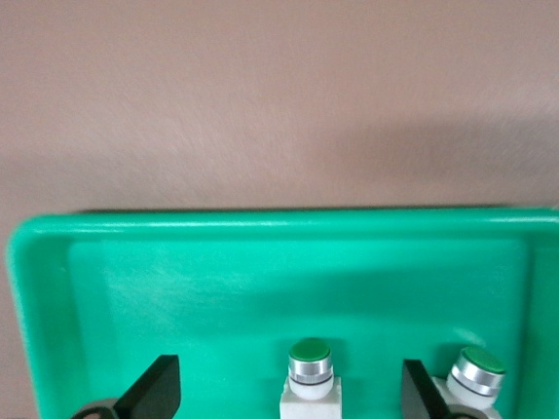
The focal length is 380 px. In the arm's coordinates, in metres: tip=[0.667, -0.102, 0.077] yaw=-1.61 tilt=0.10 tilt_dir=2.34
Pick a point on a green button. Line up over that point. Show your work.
Green button: pixel (310, 350)
Going straight down, the gripper lands at: (307, 313)
Error right in the picture ≈ 0.002 m
Error up in the picture ≈ -0.019 m
Picture right, in the arm's axes = (cos(yaw), sin(yaw)) = (cos(-1.61), sin(-1.61)) = (-0.039, -0.999)
Picture up, in the arm's axes = (-sin(yaw), cos(yaw)) = (0.999, -0.039)
Move = error right × picture right + error up × picture up = 0.002 × (-0.039, -0.999) + (-0.019) × (0.999, -0.039) = (-0.019, -0.001) m
Goal = tip + move = (0.667, -0.102) + (-0.019, -0.001) = (0.648, -0.103) m
Distance to move = √((-0.019)² + (-0.001)²) = 0.019 m
Lined up to begin with (within 0.02 m)? 0.019 < 0.02, so yes
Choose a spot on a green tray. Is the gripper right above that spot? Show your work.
Green tray: pixel (219, 289)
Going straight down, the gripper lands at: (307, 313)
Error right in the picture ≈ -0.058 m
Error up in the picture ≈ 0.016 m
Picture right, in the arm's axes = (cos(yaw), sin(yaw)) = (cos(-1.61), sin(-1.61)) = (-0.039, -0.999)
Picture up, in the arm's axes = (-sin(yaw), cos(yaw)) = (0.999, -0.039)
Move = error right × picture right + error up × picture up = -0.058 × (-0.039, -0.999) + 0.016 × (0.999, -0.039) = (0.018, 0.057) m
Goal = tip + move = (0.667, -0.102) + (0.018, 0.057) = (0.685, -0.045) m
Distance to move = √(0.018² + 0.057²) = 0.060 m
Lined up (within 0.02 m)? 0.060 ≥ 0.02, so no
